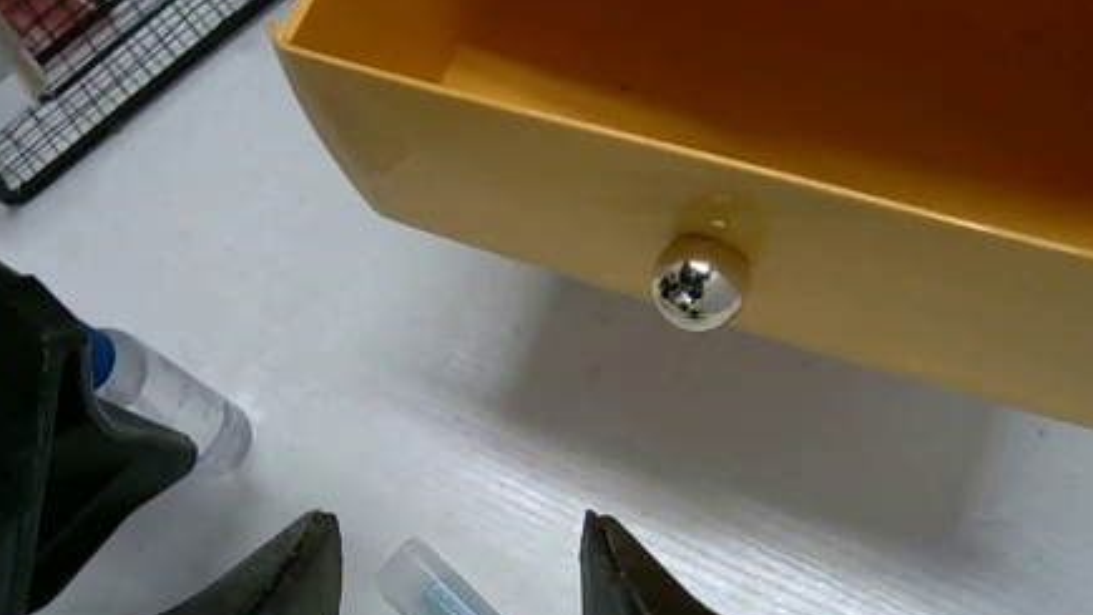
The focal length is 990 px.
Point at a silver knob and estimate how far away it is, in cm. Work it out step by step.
Position in the image: (697, 279)
Opposite edges: (657, 268), (743, 302)
Span in pixels = sqrt((743 - 657)^2 + (302 - 268)^2) = 92 px
Physical span: about 2.2 cm
Depth = focal length * physical span / span in pixels = 990 * 2.2 / 92 = 23.7 cm
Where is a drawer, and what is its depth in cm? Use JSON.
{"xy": [993, 161], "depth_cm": 26.4}
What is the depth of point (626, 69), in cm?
29.4
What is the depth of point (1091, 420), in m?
0.24
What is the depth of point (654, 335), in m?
0.38
